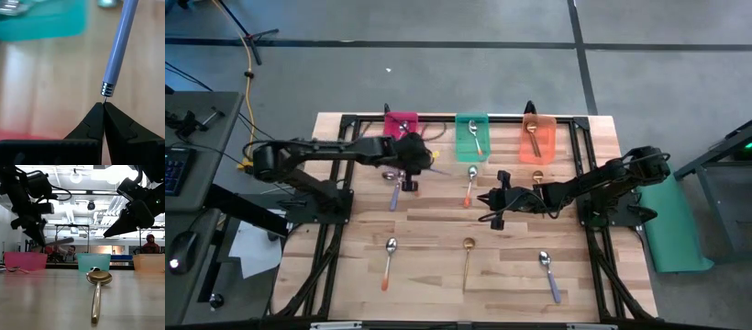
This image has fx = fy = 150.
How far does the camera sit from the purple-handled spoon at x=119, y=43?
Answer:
about 9.5 centimeters
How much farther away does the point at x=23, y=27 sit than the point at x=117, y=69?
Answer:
about 13.0 centimeters
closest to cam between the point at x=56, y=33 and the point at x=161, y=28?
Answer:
the point at x=161, y=28
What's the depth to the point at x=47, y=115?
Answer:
about 23.1 centimeters
